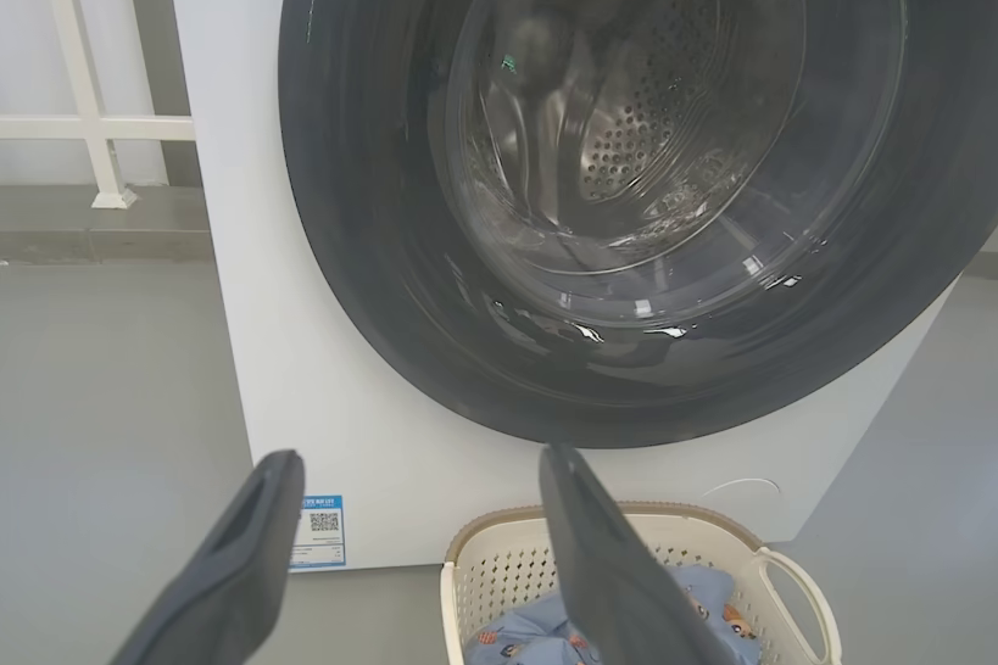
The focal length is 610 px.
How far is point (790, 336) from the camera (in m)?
0.447
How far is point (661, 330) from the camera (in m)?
0.460
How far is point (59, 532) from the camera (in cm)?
64.7
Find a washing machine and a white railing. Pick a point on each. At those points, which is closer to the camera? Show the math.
Washing machine: pixel (484, 275), depth ≈ 42.5 cm
White railing: pixel (89, 126), depth ≈ 109.7 cm
Compare the depths: 42.5 < 109.7
Closer to the camera: washing machine
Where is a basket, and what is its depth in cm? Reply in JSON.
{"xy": [501, 570], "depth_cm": 55.9}
